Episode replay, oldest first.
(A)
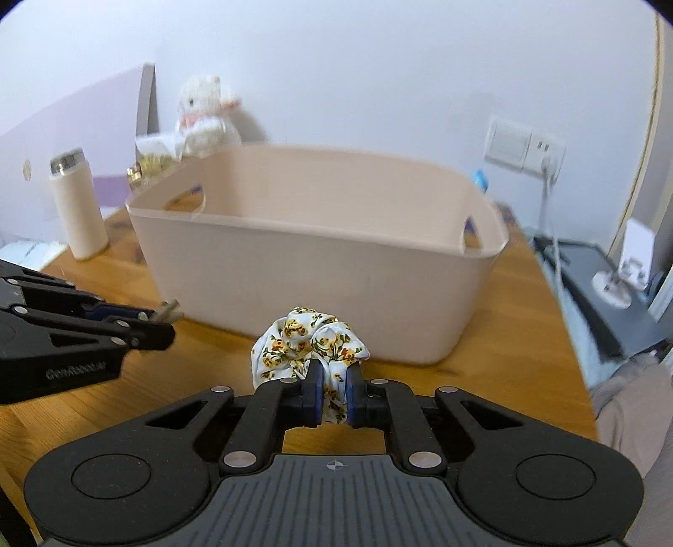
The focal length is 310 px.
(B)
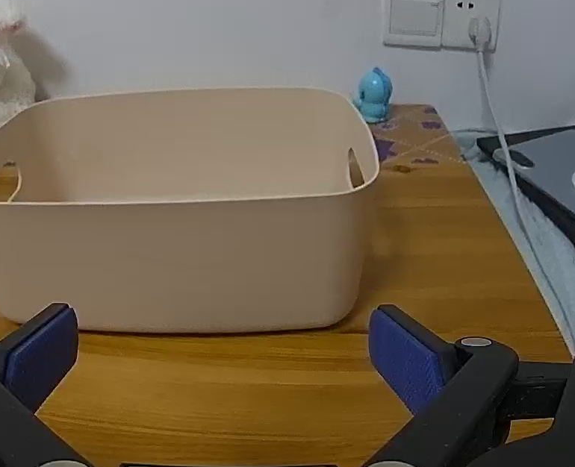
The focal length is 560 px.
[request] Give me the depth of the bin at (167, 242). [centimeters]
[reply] 33.2 cm
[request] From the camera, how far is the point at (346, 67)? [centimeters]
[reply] 77.5 cm
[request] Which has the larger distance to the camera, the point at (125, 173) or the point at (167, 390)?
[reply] The point at (125, 173)
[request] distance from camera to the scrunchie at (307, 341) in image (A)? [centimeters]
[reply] 14.5 cm
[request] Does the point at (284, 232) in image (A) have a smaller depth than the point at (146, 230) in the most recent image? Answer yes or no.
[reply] Yes
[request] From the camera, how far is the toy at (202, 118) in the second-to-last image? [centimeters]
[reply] 51.1 cm
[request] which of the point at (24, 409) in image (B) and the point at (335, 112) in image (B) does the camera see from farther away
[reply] The point at (335, 112) in image (B)
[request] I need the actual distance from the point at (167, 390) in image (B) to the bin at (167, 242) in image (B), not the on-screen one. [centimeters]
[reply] 9.9 cm
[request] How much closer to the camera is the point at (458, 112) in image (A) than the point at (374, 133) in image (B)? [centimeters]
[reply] 19.8 cm
